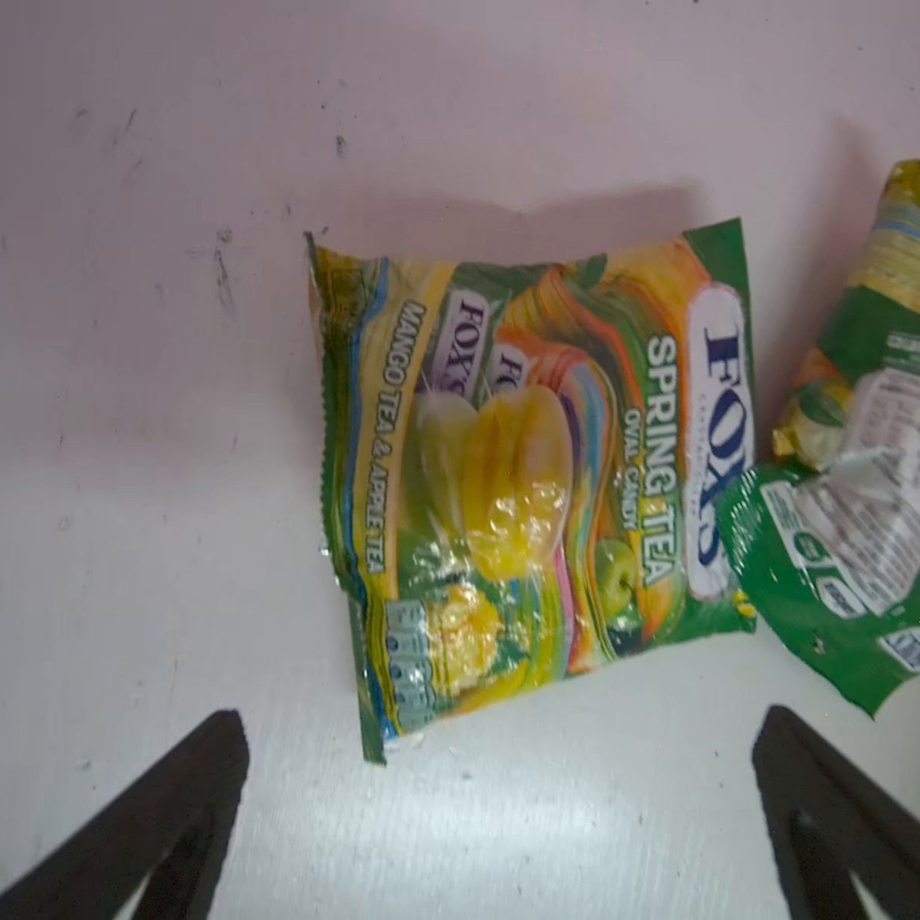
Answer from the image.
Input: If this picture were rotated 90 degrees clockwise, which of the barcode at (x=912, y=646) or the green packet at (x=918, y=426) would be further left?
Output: the barcode
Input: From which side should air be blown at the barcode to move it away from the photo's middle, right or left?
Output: left
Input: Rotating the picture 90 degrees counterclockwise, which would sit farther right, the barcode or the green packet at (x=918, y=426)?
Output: the barcode
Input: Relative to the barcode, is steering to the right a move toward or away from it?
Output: toward
